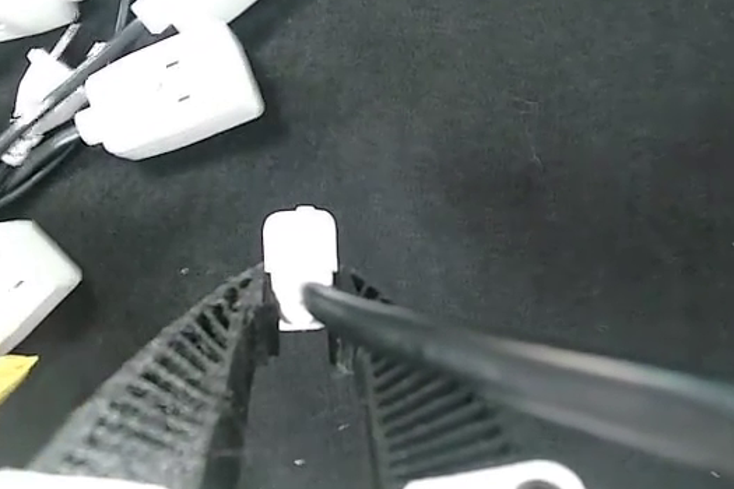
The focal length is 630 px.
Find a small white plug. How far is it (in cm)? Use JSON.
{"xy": [301, 253], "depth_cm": 13.2}
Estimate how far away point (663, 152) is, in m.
0.19
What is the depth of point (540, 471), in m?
0.08
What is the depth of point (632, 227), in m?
0.19
